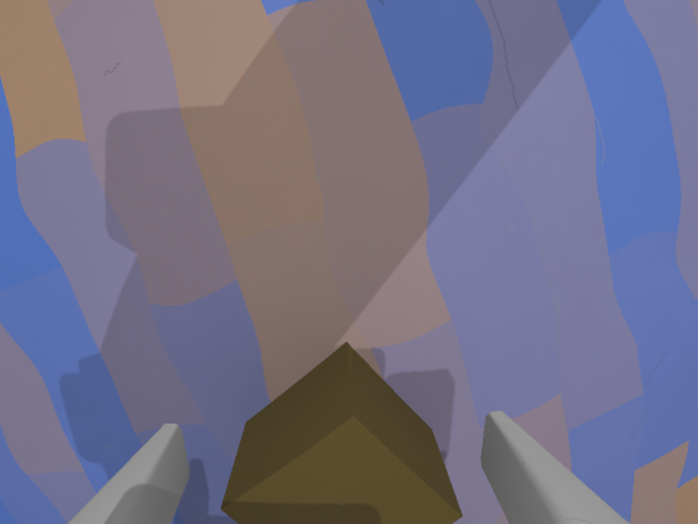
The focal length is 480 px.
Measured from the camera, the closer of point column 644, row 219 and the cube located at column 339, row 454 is the cube located at column 339, row 454.
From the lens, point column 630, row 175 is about 13.4 centimeters away.
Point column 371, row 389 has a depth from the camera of 12.6 centimeters.
